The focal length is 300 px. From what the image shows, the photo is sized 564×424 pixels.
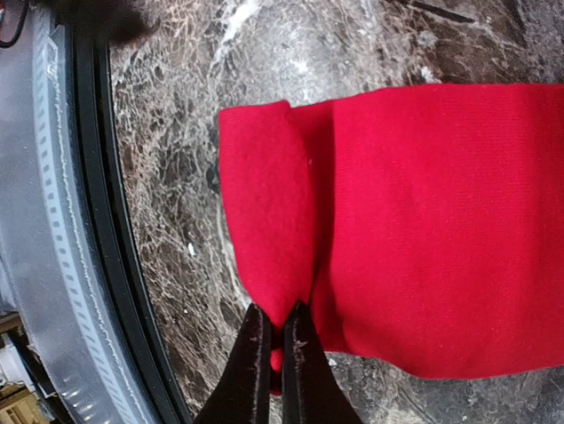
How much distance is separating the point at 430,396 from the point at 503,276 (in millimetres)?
56

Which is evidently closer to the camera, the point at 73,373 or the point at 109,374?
the point at 109,374

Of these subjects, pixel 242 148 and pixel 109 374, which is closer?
pixel 242 148

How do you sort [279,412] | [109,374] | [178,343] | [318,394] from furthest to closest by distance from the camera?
[109,374] > [178,343] > [279,412] > [318,394]

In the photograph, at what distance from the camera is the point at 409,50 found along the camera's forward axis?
0.223 ft

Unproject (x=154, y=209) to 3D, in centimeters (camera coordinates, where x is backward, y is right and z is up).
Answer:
(-12.8, -5.7, 0.1)

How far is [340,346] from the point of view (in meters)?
0.086

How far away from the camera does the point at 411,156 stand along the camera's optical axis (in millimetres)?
66

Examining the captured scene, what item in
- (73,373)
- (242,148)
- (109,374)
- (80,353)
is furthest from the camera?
(73,373)

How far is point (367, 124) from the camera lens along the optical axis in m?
0.071

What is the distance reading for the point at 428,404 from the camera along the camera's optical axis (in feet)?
0.277

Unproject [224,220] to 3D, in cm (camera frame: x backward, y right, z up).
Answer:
(-10.9, -2.1, -0.3)

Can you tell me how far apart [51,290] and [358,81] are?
1.020 ft

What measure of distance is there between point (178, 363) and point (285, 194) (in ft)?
0.425

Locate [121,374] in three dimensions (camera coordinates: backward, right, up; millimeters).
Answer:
(-188, -123, -125)

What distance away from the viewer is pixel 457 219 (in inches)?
2.41

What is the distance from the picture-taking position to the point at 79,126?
0.496ft

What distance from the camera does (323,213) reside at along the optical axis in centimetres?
8.1

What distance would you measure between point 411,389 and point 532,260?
0.062 m

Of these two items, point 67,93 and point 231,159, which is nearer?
point 231,159

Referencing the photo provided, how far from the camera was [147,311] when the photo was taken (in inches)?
5.90

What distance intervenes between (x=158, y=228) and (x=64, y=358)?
1.039 feet

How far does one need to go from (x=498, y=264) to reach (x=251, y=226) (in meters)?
0.060
